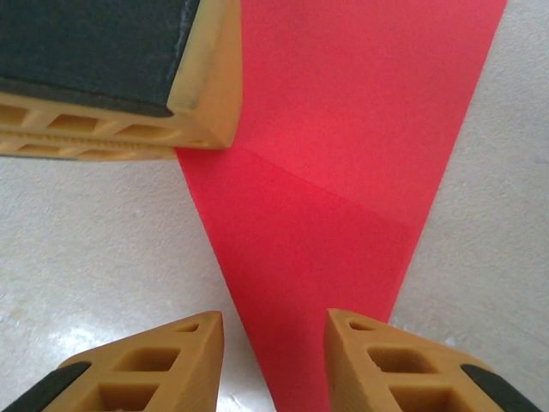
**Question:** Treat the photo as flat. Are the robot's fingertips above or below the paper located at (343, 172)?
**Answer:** Below.

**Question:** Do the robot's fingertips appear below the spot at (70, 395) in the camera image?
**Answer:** No.

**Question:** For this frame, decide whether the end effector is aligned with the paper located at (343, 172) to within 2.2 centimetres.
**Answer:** No.

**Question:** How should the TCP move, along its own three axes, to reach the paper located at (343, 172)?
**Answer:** Right 2.4 centimetres; up 2.8 centimetres; forward 4.6 centimetres.

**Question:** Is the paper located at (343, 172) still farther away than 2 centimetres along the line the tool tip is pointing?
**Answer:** Yes.

